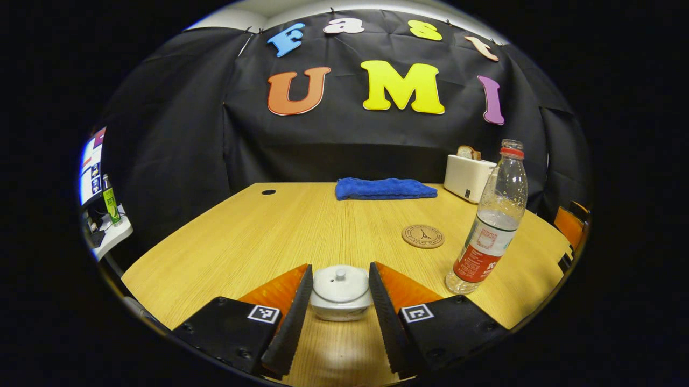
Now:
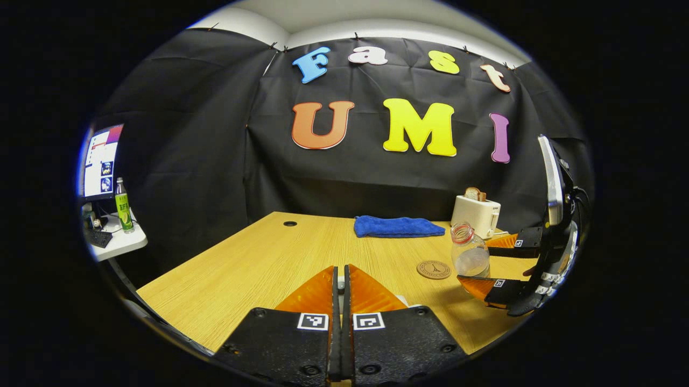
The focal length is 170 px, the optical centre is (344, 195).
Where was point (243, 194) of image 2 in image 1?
[225, 170]
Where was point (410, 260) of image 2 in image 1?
[394, 224]
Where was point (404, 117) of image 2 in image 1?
[384, 77]
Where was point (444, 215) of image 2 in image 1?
[437, 178]
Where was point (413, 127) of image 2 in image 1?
[394, 85]
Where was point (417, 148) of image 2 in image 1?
[401, 106]
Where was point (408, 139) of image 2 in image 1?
[389, 97]
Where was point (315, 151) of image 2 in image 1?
[291, 116]
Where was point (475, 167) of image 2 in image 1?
[466, 126]
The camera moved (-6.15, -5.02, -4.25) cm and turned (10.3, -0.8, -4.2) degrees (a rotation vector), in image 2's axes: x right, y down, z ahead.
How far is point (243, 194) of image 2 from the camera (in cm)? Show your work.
Same point in image 1: (225, 170)
Lens distortion: too large to triangulate
Depth: about 78.8 cm
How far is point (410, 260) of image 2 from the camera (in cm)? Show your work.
Same point in image 1: (394, 224)
Lens distortion: too large to triangulate
Depth: about 39.3 cm
